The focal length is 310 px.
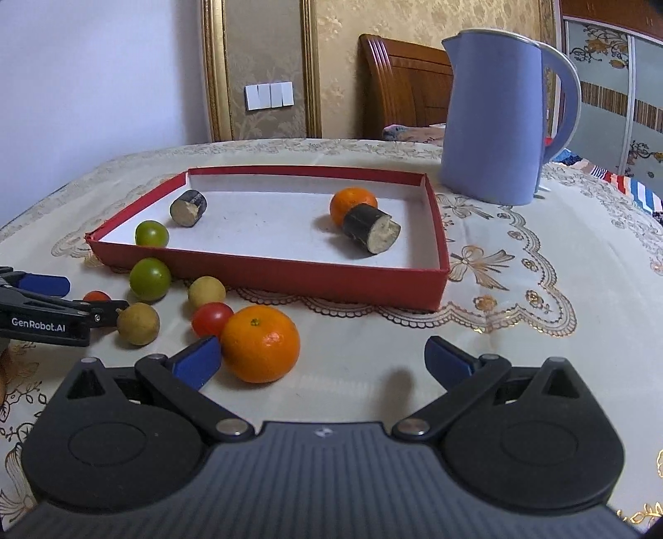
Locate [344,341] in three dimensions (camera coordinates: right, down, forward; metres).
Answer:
(0.013, 0.047, 0.179)

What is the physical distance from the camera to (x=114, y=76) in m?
0.70

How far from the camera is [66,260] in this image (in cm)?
26.9

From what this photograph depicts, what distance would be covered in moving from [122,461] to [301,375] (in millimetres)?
126

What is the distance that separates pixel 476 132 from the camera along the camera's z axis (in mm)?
327

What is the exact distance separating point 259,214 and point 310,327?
6.80 inches

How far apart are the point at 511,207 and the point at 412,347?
278 mm

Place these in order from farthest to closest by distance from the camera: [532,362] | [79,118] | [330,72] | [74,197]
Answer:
[330,72] > [79,118] > [74,197] > [532,362]

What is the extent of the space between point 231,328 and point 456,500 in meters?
0.13

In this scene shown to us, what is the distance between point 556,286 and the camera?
20.4 centimetres

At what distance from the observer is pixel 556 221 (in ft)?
0.99

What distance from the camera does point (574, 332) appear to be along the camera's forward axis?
0.529 feet

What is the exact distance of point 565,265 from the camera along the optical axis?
22.8cm

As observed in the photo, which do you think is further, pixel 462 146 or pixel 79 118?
pixel 79 118

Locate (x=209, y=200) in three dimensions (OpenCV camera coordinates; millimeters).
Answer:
(-142, -77, 365)

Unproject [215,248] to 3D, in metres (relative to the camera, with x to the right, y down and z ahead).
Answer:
(-0.099, -0.013, 0.272)

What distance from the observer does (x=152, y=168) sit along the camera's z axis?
1.831 ft

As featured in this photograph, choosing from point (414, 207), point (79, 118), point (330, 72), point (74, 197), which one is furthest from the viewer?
point (330, 72)

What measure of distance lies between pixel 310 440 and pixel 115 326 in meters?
0.19

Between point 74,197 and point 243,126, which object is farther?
point 243,126

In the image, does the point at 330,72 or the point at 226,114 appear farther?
the point at 330,72

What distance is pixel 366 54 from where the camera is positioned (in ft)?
3.47

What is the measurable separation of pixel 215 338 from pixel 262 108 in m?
1.01
